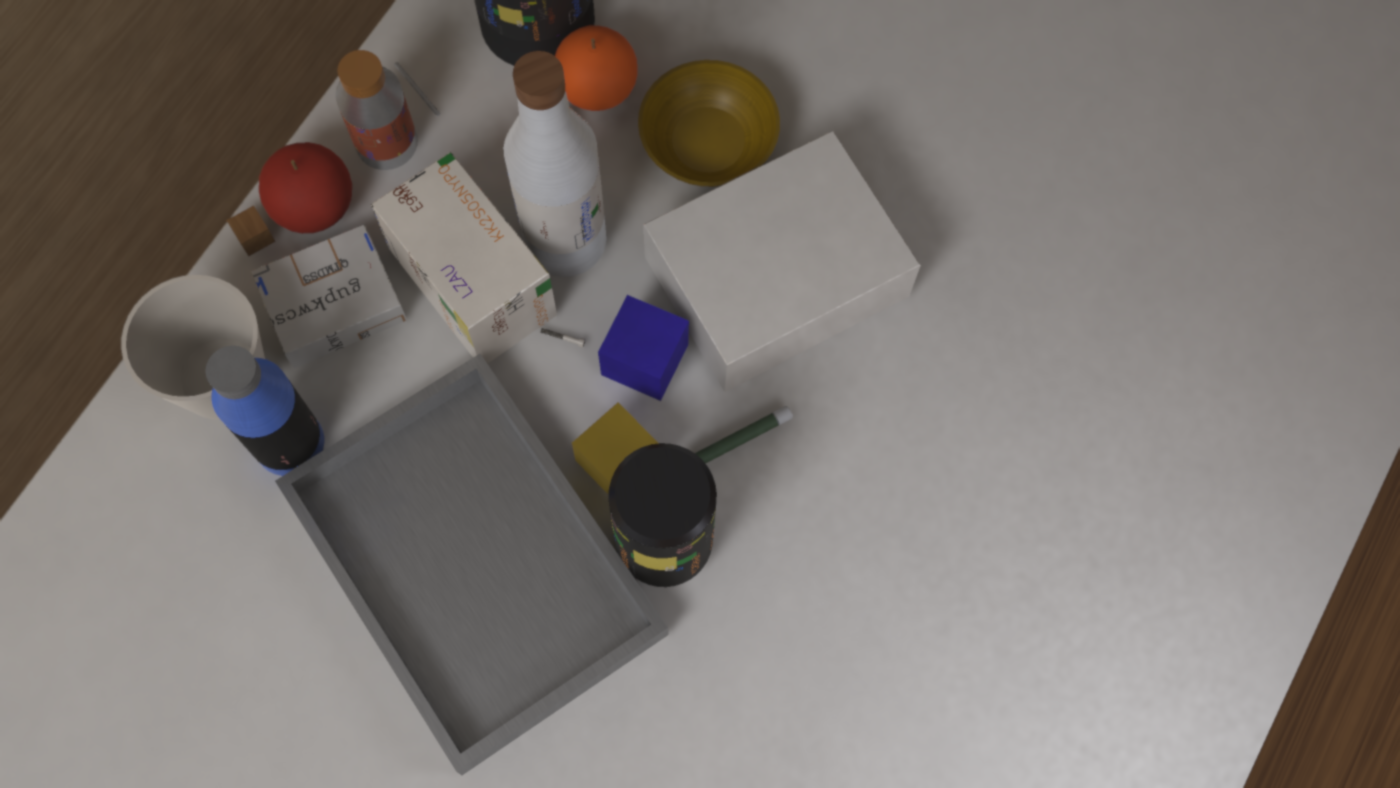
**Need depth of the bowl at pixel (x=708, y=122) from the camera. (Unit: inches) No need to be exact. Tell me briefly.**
46 inches from the camera.

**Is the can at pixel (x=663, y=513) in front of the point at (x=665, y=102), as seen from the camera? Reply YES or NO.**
YES.

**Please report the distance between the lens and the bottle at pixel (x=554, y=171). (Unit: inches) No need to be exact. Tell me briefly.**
Maybe 39 inches.

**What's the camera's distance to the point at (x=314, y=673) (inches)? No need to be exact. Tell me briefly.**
Depth: 40 inches.

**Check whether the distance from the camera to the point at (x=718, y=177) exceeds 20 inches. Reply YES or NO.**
YES.

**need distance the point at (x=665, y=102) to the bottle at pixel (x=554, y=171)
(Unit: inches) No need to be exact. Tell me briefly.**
Roughly 8 inches.

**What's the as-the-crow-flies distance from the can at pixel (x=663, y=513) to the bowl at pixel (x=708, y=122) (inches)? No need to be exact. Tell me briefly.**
Roughly 14 inches.

